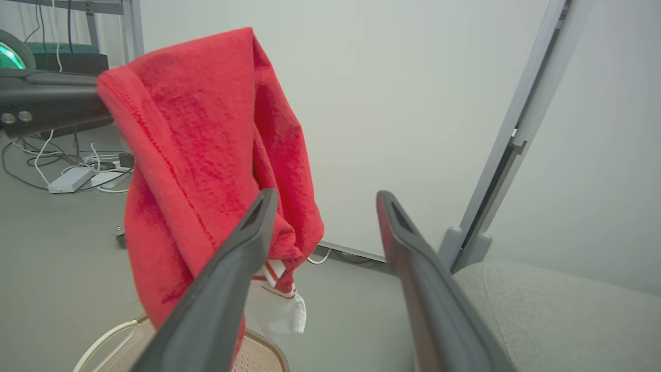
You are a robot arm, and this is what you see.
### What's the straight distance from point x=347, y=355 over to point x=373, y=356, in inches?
2.5

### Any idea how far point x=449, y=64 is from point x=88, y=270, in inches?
42.3

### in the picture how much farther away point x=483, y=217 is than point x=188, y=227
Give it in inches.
21.8

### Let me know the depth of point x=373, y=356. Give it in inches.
23.0

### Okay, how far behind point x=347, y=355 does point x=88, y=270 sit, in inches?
3.9

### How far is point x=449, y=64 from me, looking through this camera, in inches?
21.4

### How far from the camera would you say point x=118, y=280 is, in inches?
26.2

